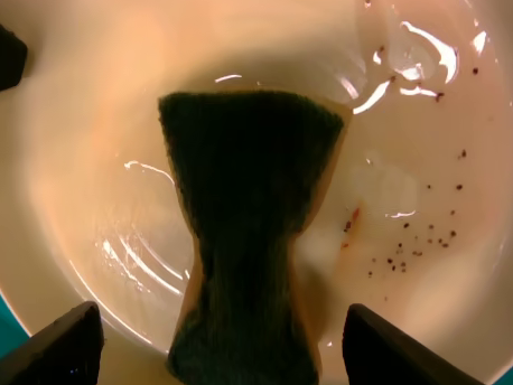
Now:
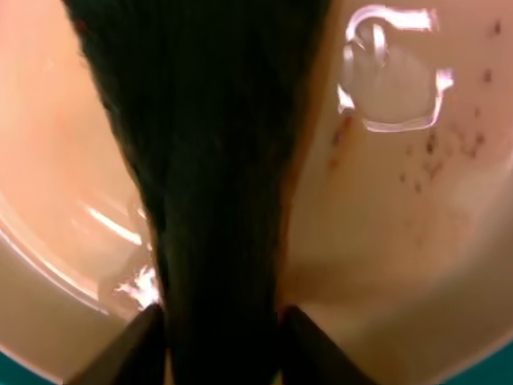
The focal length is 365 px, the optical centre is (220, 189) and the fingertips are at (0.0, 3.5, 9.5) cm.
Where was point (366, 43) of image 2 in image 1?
[370, 160]
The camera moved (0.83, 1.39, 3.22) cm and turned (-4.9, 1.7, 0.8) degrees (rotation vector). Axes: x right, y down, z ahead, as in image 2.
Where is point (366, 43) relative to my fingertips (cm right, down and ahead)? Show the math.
Same point in image 1: (370, 160)
Lens distortion: small
Without the rotation = (370, 160) rotated by (4.9, -1.7, -0.8) degrees = (358, 127)
Disparity in y = 127 − 43 = 84 px
Pixels from centre = 127 − 189 = -62 px
Depth = (focal length × move down − pixels from centre × move ahead) ÷ disparity = (365 × 1.39 − (-62) × 3.22) ÷ 84 = (507.35 − (-199.64)) ÷ 84 = 706.99 ÷ 84 = 8.4 cm
Right of the camera = (x − centre x) × depth ÷ focal length = (366 − 220) × 8.4 ÷ 365 = 3.4 cm
Down from the camera = (y − centre y) × depth ÷ focal length = (43 − 189) × 8.4 ÷ 365 = -3.4 cm
Offset = (right, down, depth) − fingertips = (3.4, -3.4, 8.4) − (0.0, 3.5, 9.5) = (3.4, -6.9, -1.1) cm
Would closing now pinch that exact spot? no
